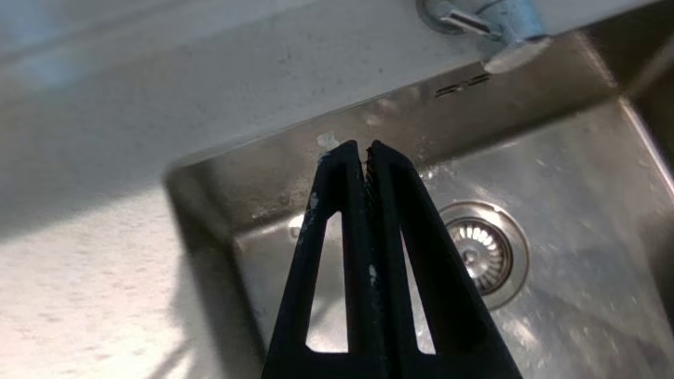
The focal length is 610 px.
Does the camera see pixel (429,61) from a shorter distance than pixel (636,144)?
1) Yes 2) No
1
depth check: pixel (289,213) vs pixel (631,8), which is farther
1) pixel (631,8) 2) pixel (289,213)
2
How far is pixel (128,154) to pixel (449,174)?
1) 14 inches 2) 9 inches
1
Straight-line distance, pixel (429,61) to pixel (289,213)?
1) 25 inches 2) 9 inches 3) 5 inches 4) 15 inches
2
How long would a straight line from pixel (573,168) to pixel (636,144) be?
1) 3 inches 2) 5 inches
1
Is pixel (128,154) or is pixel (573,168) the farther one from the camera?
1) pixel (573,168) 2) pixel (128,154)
1
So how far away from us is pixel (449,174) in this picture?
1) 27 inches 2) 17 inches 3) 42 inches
1
